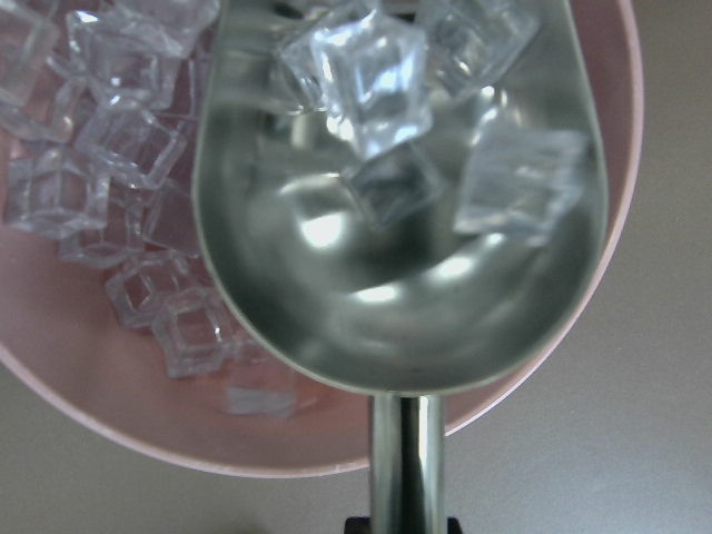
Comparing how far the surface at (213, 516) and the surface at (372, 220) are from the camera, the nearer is the surface at (372, 220).
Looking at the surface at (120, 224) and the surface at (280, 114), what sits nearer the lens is the surface at (280, 114).
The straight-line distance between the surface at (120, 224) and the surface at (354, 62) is 10 cm.
